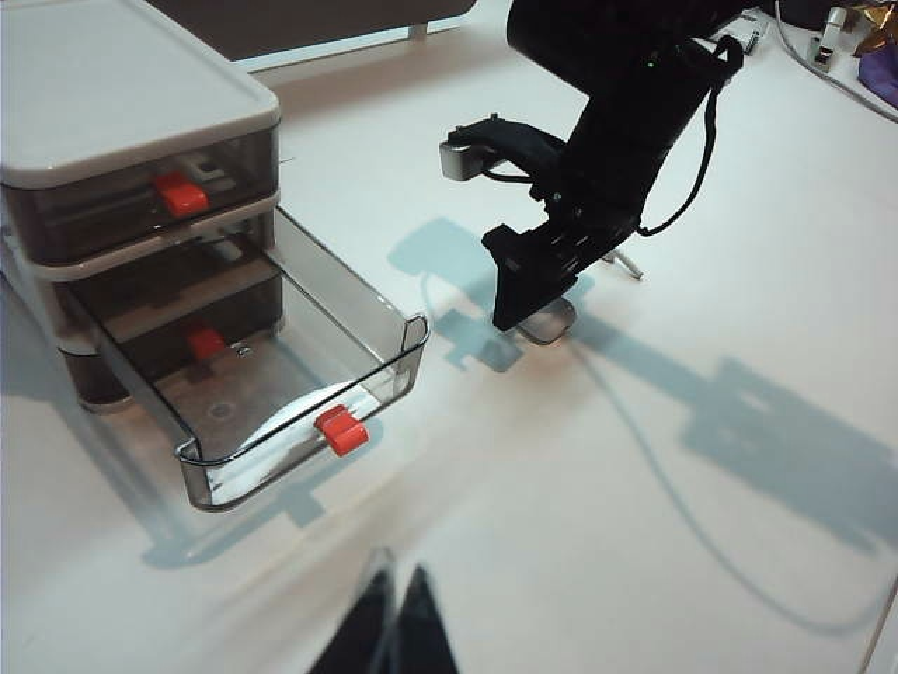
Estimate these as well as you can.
- where is the lid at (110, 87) relative to the camera? answer as x, y, z in inches, using x right, y down, z forward.
= (-6.6, -4.7, 12.0)
